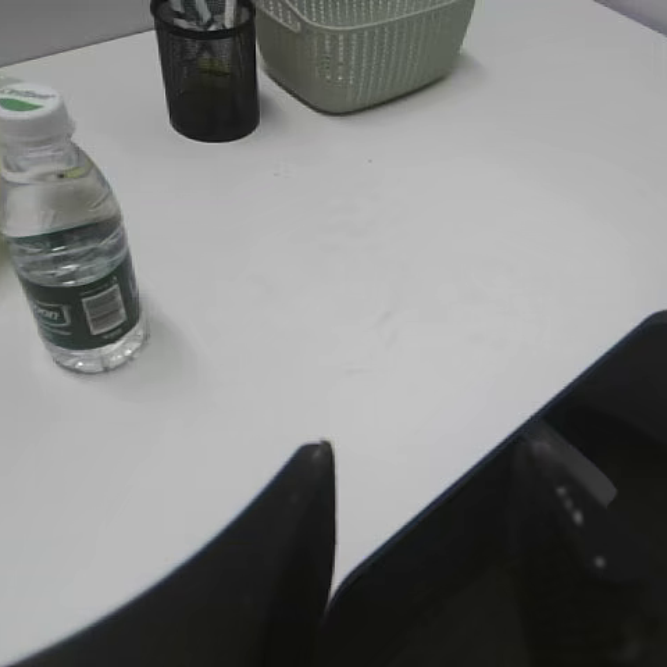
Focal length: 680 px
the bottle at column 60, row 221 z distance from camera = 0.34 metres
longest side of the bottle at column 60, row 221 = 0.17 metres
